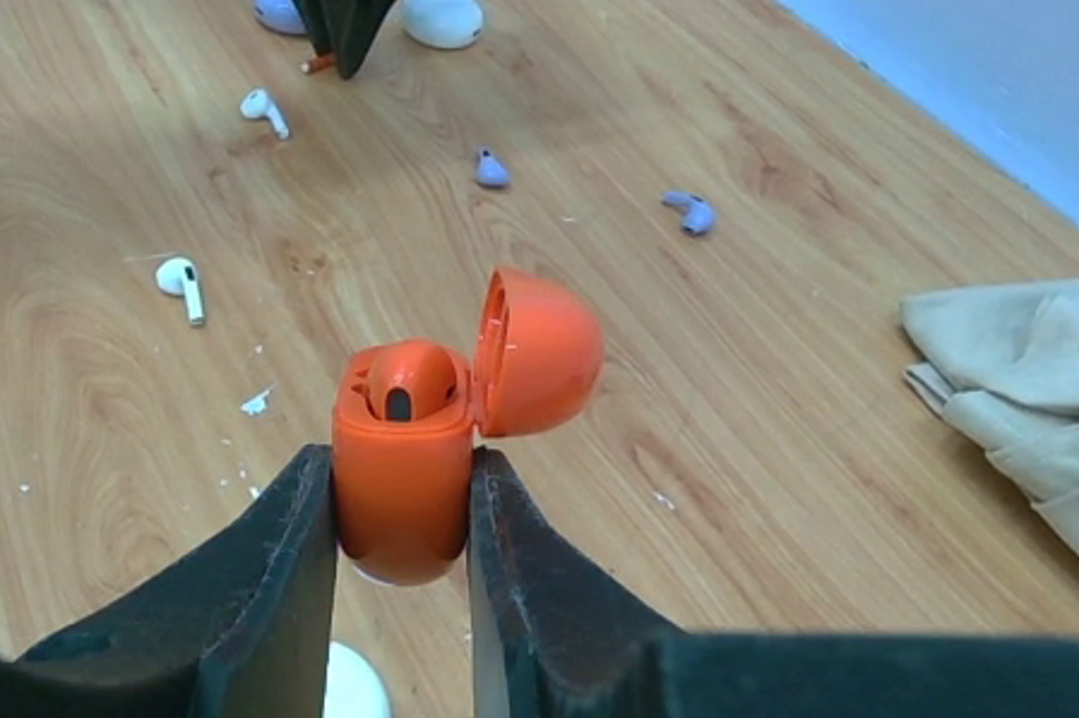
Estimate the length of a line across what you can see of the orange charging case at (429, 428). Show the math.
Physical span: about 4.8 cm
Opposite edges: (340, 537), (551, 281)
Span in pixels = sqrt((551 - 340)^2 + (537 - 281)^2) = 332 px
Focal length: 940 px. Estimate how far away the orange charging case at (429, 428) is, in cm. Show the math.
Distance from the camera = focal length * physical span / span in pixels = 940 * 4.8 / 332 = 13.6 cm
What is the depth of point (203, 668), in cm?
6.6
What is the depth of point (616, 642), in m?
0.077
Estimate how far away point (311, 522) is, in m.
0.112
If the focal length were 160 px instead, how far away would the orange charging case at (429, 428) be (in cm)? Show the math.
Distance from the camera = focal length * physical span / span in pixels = 160 * 4.8 / 332 = 2.3 cm
